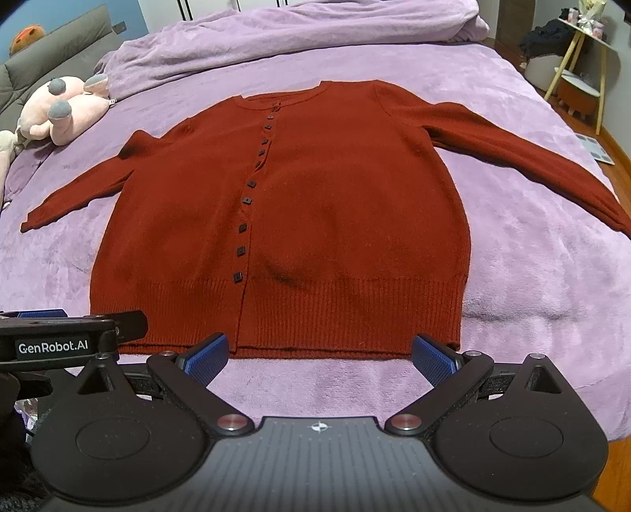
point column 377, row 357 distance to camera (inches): 9.3
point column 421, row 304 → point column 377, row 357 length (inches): 2.3
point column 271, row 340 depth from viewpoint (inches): 10.0
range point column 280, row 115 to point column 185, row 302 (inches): 13.3
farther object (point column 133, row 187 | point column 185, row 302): point column 133, row 187
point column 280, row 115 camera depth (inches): 17.2
